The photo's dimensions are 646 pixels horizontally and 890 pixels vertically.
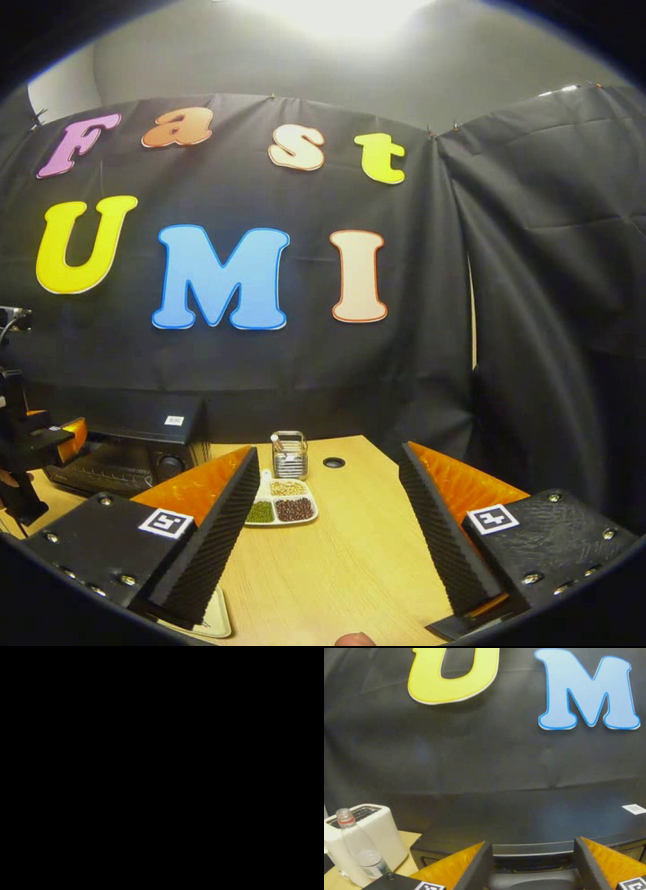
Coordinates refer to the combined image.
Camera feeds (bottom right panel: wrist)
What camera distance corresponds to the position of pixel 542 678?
460mm

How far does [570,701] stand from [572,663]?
0.17 m

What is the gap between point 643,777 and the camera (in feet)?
1.36

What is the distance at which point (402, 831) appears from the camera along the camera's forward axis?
596mm

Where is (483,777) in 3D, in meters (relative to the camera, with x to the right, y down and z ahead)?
(-0.005, 0.028, 0.516)

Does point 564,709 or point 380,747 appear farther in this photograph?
point 380,747

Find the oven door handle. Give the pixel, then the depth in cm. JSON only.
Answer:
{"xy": [533, 885], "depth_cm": 13.2}

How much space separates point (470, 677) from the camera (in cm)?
48.0

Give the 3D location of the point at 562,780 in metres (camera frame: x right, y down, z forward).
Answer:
(0.215, 0.039, 0.478)

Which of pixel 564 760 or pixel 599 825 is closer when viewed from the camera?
pixel 599 825

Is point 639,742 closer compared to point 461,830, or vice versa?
point 461,830

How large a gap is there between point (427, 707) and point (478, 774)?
28.0cm

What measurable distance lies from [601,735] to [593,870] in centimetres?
48.8

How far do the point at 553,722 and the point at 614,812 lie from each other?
336 millimetres

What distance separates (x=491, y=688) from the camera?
1.587ft

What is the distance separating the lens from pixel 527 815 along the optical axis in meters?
0.26

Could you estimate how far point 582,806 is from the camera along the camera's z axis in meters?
0.26

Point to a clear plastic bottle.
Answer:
(357, 849)

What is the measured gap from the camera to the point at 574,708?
450mm
